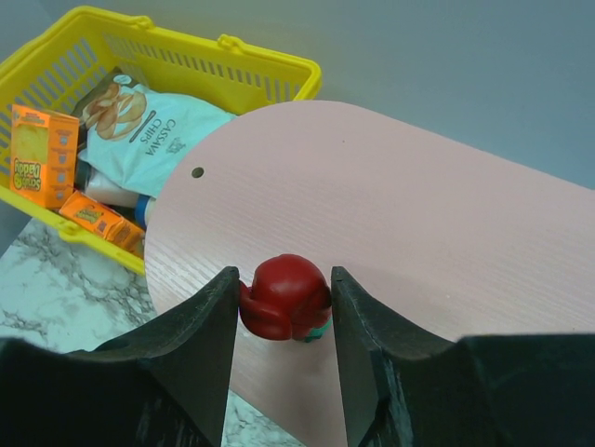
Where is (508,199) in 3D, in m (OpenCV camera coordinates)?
(0.111, -0.014, 0.193)

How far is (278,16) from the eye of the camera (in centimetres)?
49.9

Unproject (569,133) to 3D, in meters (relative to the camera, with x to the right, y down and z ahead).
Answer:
(0.362, -0.123, 0.484)

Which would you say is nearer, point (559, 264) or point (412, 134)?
point (559, 264)

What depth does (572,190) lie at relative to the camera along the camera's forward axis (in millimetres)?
191

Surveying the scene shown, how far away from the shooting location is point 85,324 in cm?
57.9

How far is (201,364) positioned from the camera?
0.296ft

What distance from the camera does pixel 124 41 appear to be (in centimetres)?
58.1

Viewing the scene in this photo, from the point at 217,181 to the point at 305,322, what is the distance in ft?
0.386

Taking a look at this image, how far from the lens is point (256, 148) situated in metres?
0.232

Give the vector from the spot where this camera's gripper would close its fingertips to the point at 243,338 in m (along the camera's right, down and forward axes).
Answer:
(-0.023, 0.037, 0.034)

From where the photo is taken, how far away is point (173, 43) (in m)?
0.528

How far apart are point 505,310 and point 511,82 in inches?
15.65

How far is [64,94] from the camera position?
597mm

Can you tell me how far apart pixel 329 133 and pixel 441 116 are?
380 mm

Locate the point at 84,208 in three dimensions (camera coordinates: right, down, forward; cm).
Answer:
(-30.2, -2.4, 50.6)

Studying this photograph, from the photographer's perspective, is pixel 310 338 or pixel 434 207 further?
pixel 434 207

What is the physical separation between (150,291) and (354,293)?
137 mm

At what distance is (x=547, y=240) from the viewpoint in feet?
0.593

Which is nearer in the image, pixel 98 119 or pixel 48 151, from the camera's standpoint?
pixel 48 151

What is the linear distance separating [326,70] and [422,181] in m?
0.401

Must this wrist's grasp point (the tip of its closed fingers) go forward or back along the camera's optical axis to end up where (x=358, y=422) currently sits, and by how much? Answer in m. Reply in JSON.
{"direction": "back", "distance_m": 0.064}

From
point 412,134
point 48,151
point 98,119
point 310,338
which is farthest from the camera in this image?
point 98,119

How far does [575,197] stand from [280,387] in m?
0.179

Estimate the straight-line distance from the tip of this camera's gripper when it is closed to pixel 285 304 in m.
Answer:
0.015

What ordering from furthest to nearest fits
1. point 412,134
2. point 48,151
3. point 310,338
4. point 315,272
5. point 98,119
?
1. point 98,119
2. point 48,151
3. point 412,134
4. point 310,338
5. point 315,272

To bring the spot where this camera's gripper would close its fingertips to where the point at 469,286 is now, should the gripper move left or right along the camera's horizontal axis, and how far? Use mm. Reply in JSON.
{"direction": "right", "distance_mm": 88}
